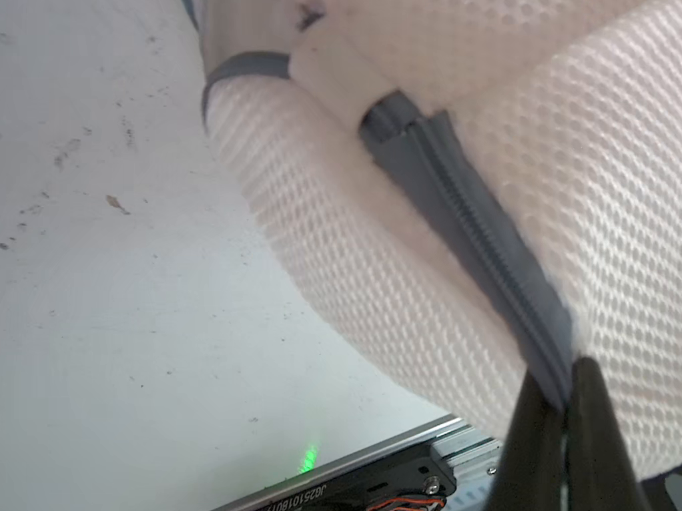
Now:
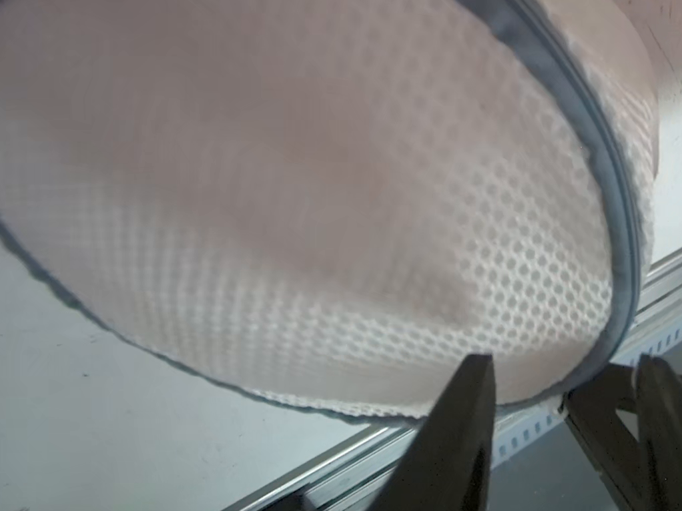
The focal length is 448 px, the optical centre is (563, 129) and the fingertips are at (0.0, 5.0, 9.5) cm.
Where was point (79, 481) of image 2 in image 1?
[284, 407]
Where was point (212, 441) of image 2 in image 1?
[364, 395]
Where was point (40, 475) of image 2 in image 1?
[263, 399]
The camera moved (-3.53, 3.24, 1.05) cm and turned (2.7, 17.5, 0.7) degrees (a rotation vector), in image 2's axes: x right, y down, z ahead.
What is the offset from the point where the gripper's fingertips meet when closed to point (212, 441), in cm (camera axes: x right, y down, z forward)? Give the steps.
Same point in image 1: (364, 395)
Lens distortion: small
Corrected for the turn = (364, 395) rotated by (-2.7, -17.5, -0.7) degrees = (160, 493)
Shift in x = 160 − 212 = -52 px
Pixels from centre = 160 − 563 = -403 px
Depth = (focal length × move right − pixels from centre × move ahead) ÷ shift = (448 × (-3.53) − (-403) × 1.05) ÷ (-52) = (-1581.44 − (-423.15)) ÷ (-52) = -1158.29 ÷ (-52) = 22.3 cm
Right of the camera ≈ -17.6 cm
Down from the camera ≈ 14.6 cm
From the fingertips = (right, down, depth) − fingertips = (-17.6, 14.6, 22.3) − (0.0, 5.0, 9.5) = (-17.6, 9.6, 12.8) cm
Between the fingers? no
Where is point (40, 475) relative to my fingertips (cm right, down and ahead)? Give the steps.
Same point in image 1: (263, 399)
Lens distortion: small
Corrected for the turn = (263, 399) rotated by (-2.7, -17.5, -0.7) degrees = (-11, 533)
Shift in y = 533 − 475 = 58 px
Pixels from centre = 533 − 129 = 404 px
Depth = (focal length × move down − pixels from centre × move ahead) ÷ shift = (448 × 3.24 − 404 × 1.05) ÷ 58 = (1451.52 − 424.2) ÷ 58 = 1027.32 ÷ 58 = 17.7 cm
Right of the camera ≈ -20.8 cm
Down from the camera ≈ 12.8 cm
From the fingertips = (right, down, depth) − fingertips = (-20.8, 12.8, 17.7) − (0.0, 5.0, 9.5) = (-20.8, 7.8, 8.2) cm
Between the fingers? no
